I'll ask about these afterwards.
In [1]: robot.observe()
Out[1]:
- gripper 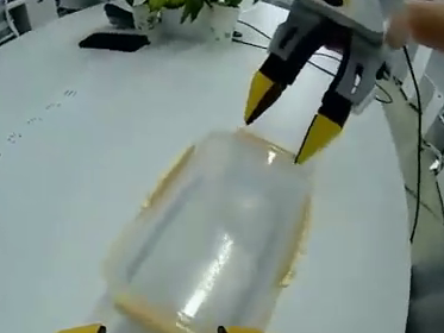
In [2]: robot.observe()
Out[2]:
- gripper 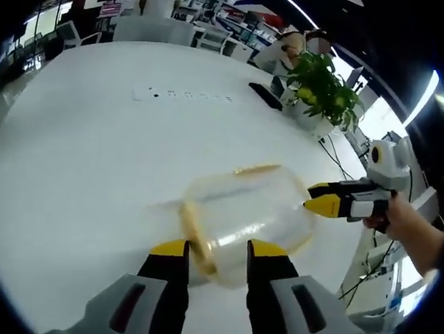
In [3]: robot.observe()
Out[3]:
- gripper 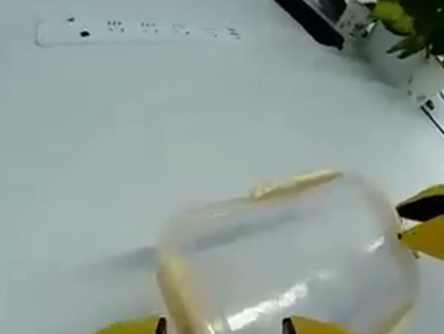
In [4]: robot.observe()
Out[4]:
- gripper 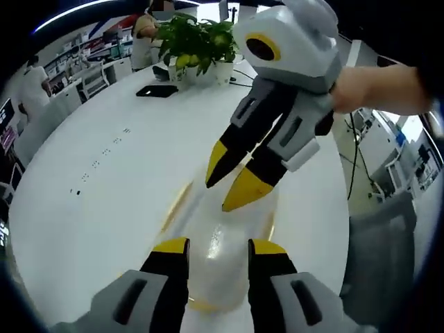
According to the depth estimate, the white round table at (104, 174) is 9.7 inches from the camera.
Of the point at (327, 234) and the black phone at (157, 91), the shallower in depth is the point at (327, 234).
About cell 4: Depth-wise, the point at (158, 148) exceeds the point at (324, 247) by 4.2 inches.
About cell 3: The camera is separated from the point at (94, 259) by 7.6 inches.
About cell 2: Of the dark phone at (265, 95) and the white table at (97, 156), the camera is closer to the white table.
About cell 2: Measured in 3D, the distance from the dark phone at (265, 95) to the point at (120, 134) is 21.9 inches.
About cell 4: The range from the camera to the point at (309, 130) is 3.4 inches.
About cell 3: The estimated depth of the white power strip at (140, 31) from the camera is 13.8 inches.
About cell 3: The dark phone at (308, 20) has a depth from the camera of 22.8 inches.
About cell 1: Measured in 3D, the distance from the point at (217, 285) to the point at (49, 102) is 14.9 inches.
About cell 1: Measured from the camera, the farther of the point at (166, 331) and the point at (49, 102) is the point at (49, 102).
